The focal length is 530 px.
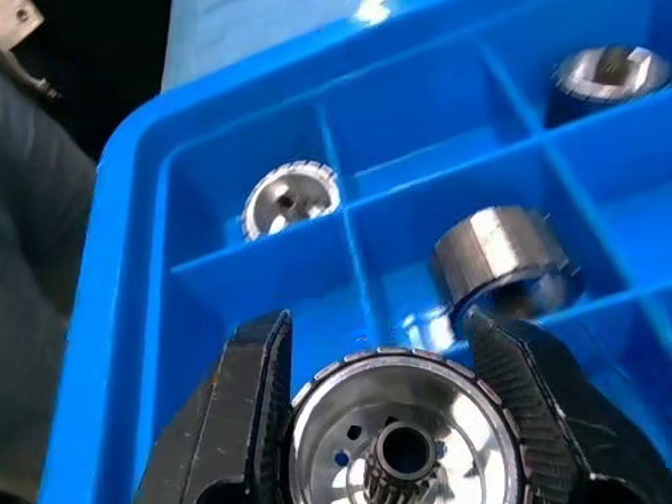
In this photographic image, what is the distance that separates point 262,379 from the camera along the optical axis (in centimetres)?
7.4

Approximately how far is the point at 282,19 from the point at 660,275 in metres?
0.237

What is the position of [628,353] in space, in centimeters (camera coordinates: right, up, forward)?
(6.8, -2.4, 12.1)

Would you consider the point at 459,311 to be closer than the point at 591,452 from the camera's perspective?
No

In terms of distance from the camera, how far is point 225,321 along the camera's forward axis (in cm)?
16.0

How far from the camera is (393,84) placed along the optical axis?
17.0cm

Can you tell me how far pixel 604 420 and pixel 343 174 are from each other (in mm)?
135

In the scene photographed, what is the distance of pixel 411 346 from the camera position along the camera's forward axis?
14.7 cm

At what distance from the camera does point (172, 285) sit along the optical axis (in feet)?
0.476

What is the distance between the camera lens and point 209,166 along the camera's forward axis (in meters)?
0.178

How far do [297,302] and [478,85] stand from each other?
0.091 meters

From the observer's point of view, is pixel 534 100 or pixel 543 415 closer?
pixel 543 415

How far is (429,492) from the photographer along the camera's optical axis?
0.246ft

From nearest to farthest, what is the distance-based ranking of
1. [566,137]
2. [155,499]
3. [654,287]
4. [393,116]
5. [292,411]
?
[155,499], [292,411], [654,287], [566,137], [393,116]

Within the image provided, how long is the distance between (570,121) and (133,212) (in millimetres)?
131

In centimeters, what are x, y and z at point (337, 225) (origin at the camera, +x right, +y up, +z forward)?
(0.0, 0.7, 14.5)

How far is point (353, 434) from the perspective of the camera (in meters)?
0.082

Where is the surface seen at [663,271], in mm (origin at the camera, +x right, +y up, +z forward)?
(86, -5, 139)

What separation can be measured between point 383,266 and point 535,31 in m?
0.086

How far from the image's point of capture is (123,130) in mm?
171

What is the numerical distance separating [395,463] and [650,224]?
0.365 ft

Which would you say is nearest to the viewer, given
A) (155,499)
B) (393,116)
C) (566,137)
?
(155,499)

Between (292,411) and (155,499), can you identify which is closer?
(155,499)
